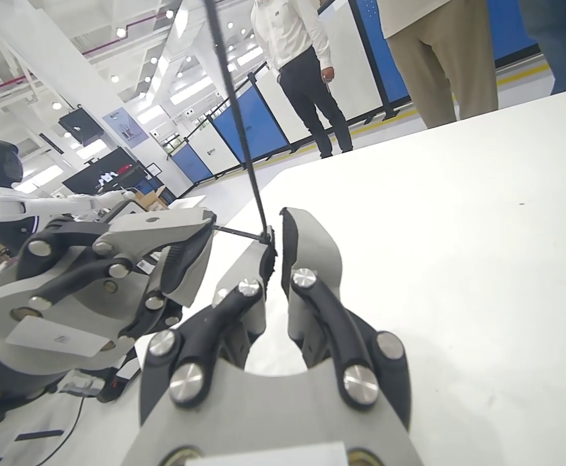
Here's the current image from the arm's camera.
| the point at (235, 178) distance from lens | 153 inches |
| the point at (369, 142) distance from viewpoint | 81 inches |
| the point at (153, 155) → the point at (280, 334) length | 201 inches |
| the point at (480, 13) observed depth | 30 inches |
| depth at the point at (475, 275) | 8 inches |
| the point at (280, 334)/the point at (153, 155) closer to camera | the point at (280, 334) |
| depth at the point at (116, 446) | 45 inches |
